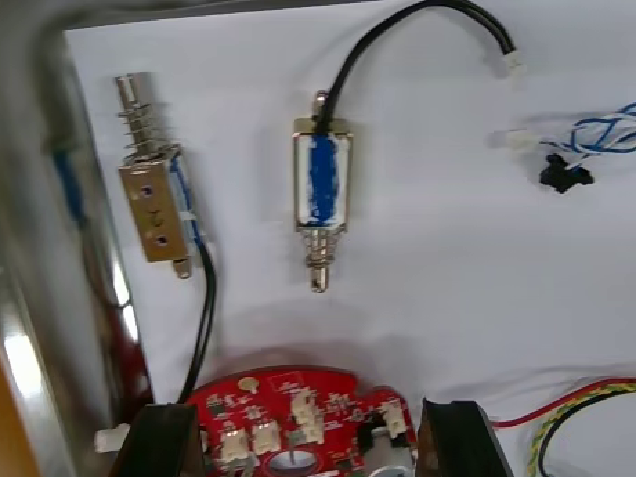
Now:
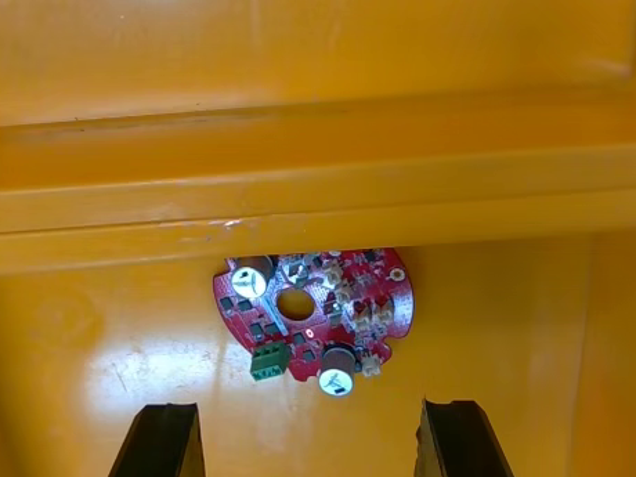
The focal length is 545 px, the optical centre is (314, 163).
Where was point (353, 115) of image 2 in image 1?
out of view
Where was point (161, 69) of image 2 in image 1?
out of view
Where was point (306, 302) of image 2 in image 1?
out of view
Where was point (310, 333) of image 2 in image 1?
out of view
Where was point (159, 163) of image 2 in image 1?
out of view
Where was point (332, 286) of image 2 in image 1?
out of view
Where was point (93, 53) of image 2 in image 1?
out of view
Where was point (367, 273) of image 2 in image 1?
out of view
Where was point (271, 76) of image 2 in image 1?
out of view
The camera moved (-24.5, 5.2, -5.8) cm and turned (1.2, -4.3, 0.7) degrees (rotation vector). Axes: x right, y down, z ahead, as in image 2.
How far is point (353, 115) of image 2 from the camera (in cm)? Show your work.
In image 1: out of view, so can't triangulate
Estimated depth ≈ 21.6 cm
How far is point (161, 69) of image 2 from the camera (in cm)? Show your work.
In image 1: out of view, so can't triangulate
Estimated depth ≈ 22.3 cm
